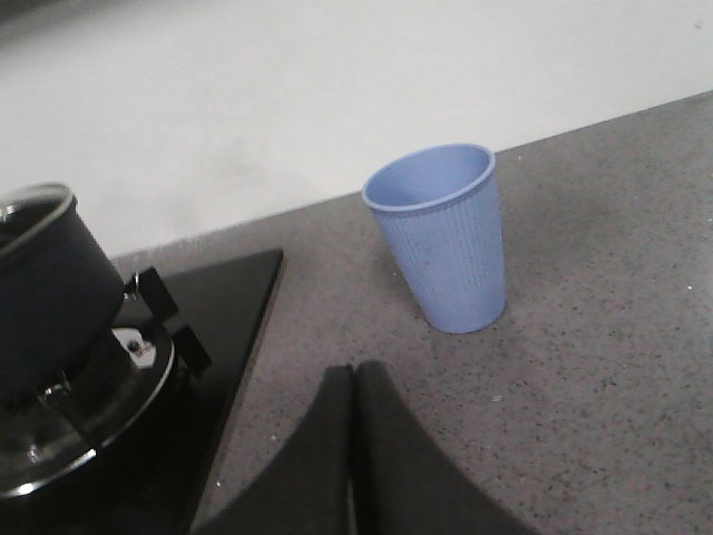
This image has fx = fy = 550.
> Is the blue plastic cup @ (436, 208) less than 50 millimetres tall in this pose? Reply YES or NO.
NO
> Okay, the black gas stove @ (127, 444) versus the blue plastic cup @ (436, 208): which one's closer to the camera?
Of the black gas stove @ (127, 444) and the blue plastic cup @ (436, 208), the lower depth value goes to the blue plastic cup.
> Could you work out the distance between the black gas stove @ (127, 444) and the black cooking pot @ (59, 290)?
The 3D distance between the black gas stove @ (127, 444) and the black cooking pot @ (59, 290) comes to 111 millimetres.
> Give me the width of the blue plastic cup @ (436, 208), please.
The blue plastic cup @ (436, 208) has a width of 67 millimetres.
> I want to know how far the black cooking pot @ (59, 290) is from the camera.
The distance from the camera to the black cooking pot @ (59, 290) is 344 millimetres.
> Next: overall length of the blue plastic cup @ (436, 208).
In the real world, the longest dimension of the blue plastic cup @ (436, 208) is about 121 millimetres.
